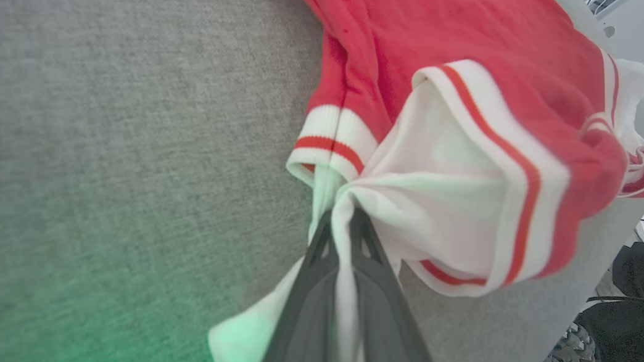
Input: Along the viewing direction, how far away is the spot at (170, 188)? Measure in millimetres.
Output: About 88 mm.
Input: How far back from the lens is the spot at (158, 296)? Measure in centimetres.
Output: It's 8.2 cm away.
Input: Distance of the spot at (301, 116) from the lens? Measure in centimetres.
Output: About 11.0 cm.
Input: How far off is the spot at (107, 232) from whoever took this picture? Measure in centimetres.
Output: Estimated at 8.0 cm.
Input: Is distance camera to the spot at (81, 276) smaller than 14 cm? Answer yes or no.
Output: yes
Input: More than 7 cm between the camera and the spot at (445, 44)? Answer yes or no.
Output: yes
